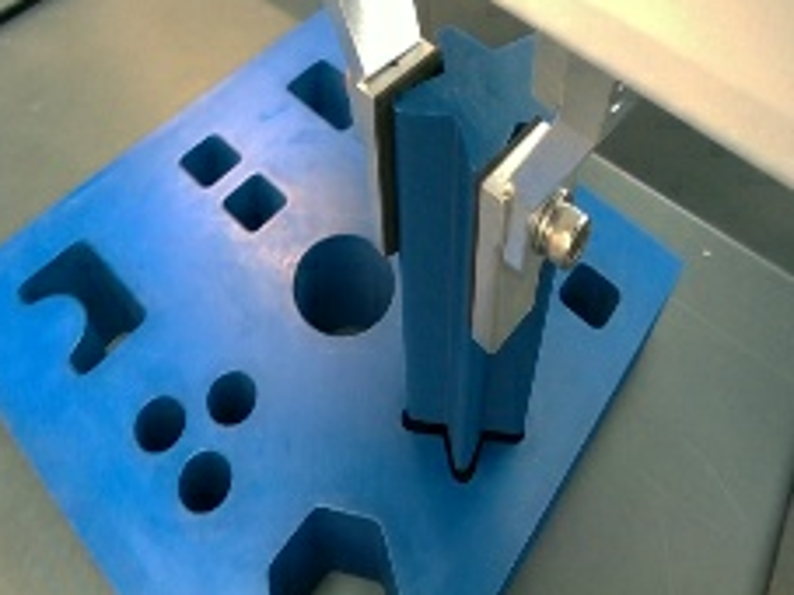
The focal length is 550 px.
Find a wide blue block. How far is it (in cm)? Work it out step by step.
Location: (197, 351)
Opposite edges: (18, 237), (515, 563)
Apparent span = √((515 - 18)² + (563 - 237)²) = 594 px
Real span ≈ 23.6 cm
Depth = focal length · real span / apparent span = 550 · 23.6 / 594 = 21.9 cm
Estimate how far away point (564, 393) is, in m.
0.217
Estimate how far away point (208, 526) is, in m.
0.187
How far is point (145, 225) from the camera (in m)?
0.245
